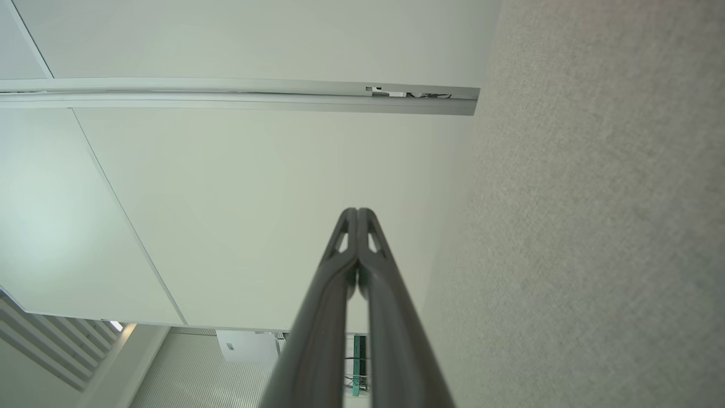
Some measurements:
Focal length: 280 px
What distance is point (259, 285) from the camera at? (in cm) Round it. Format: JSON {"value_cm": 106}
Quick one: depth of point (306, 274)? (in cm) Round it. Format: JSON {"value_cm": 102}
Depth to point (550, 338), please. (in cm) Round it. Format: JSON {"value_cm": 19}
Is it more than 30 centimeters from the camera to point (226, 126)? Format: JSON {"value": true}
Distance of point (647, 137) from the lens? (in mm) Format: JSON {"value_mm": 126}
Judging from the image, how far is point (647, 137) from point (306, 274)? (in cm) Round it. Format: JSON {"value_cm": 100}
